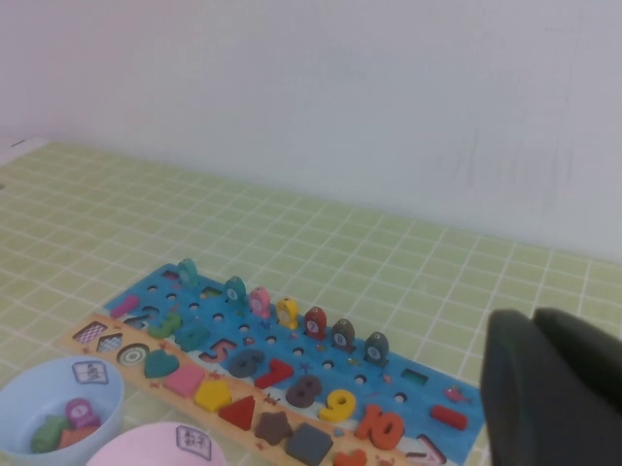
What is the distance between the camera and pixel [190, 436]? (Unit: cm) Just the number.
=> 50.6
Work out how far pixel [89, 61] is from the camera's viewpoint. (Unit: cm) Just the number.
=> 103.6
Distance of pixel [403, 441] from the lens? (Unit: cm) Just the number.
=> 53.9
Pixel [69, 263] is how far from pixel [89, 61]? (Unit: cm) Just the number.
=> 41.2
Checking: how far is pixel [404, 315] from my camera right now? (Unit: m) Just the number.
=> 0.696
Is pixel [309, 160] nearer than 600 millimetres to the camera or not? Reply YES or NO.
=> NO
